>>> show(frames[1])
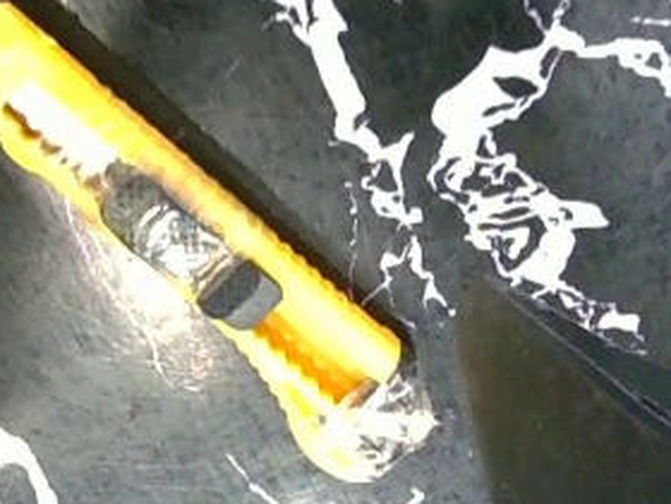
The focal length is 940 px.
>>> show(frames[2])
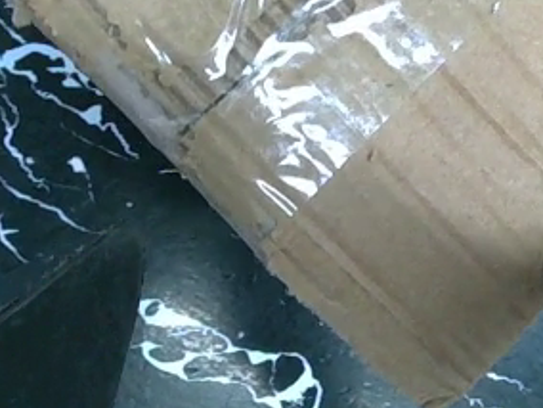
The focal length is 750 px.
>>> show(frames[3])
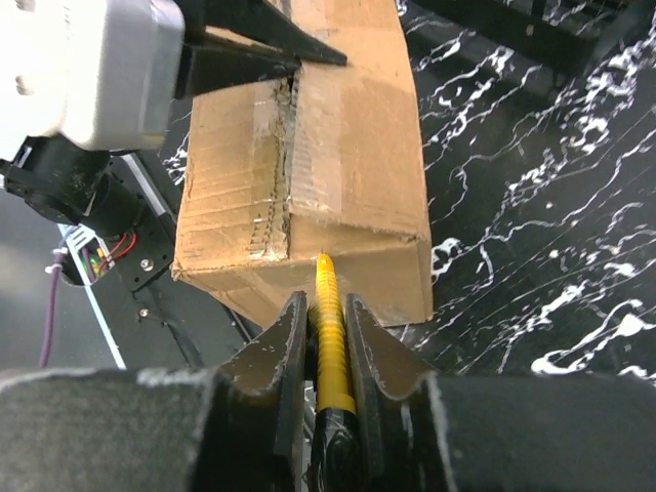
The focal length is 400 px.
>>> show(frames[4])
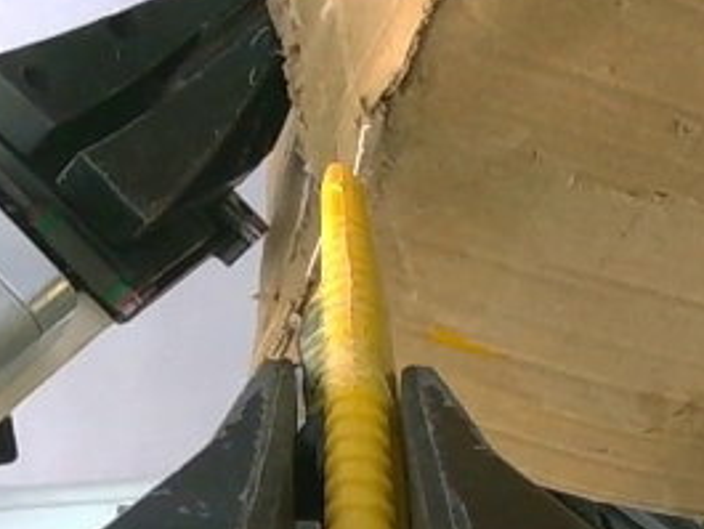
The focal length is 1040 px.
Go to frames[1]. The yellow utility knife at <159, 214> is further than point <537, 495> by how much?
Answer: 5.6 centimetres
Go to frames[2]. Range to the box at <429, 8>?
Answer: 13.4 centimetres
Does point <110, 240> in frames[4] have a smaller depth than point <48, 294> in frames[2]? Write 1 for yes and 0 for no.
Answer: 0
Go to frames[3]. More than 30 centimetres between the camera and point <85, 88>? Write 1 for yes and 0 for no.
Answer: 0
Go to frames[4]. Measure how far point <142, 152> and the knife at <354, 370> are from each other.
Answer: 12.8 centimetres
